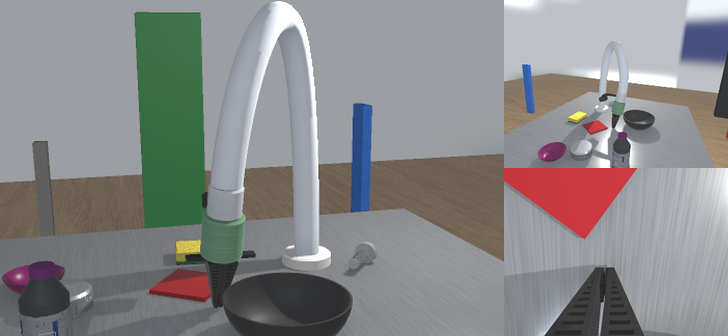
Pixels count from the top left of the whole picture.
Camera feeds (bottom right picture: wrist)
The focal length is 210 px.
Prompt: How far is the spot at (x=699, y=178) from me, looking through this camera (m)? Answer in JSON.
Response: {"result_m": 0.129}

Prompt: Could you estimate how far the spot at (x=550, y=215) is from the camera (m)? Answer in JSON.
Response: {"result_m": 0.143}

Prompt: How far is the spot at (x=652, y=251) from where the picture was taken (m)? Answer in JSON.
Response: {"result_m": 0.146}

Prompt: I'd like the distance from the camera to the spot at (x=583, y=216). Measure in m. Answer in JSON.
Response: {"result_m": 0.134}

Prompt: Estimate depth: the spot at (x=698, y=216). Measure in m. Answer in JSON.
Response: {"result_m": 0.136}

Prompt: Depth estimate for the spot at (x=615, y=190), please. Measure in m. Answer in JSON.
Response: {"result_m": 0.128}

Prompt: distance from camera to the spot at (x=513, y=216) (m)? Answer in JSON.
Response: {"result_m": 0.145}

